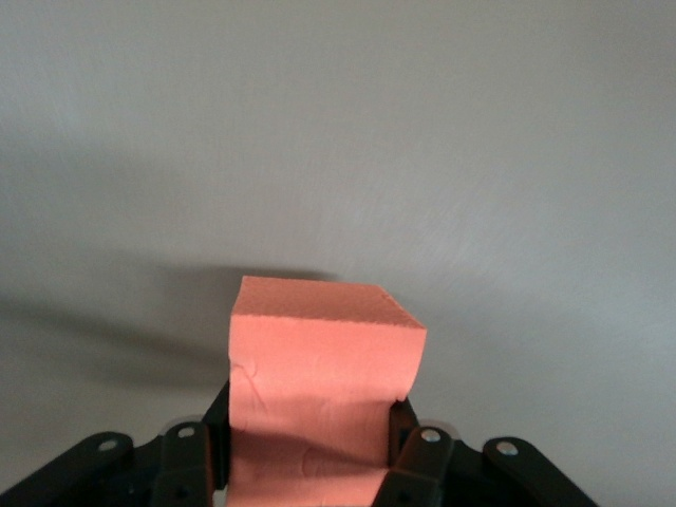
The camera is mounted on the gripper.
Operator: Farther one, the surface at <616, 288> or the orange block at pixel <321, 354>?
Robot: surface at <616, 288>
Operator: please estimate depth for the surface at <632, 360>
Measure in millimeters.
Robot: 257
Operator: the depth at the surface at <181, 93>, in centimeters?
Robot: 17.4
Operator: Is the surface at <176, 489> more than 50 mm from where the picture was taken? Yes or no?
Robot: yes
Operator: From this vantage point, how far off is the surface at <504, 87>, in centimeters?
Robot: 21.1
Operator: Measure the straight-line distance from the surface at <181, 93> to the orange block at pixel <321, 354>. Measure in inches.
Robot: 5.1
